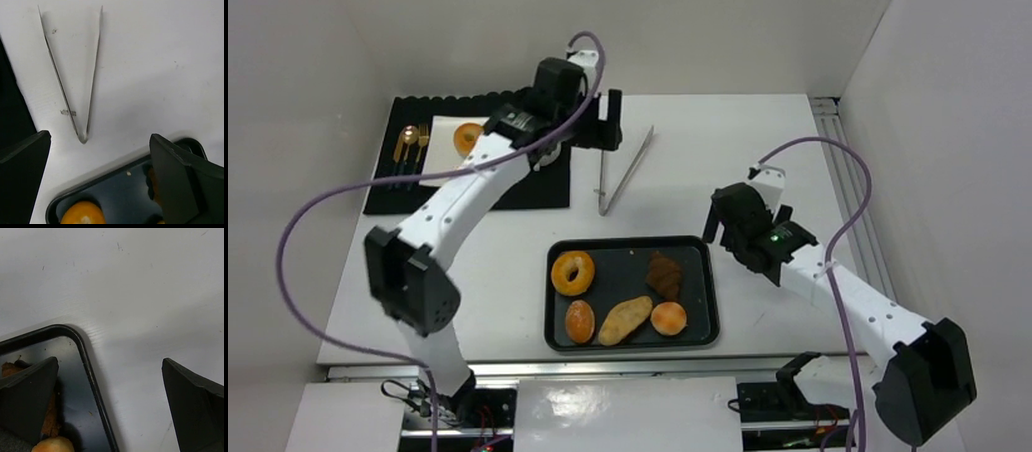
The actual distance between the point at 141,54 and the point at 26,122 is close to 27.1 cm.
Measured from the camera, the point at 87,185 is 36.8 cm away.
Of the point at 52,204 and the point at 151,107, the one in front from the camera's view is the point at 52,204.
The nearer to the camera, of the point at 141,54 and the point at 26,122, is the point at 26,122.
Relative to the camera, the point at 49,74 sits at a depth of 37.9 cm.
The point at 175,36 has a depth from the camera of 43.7 cm.
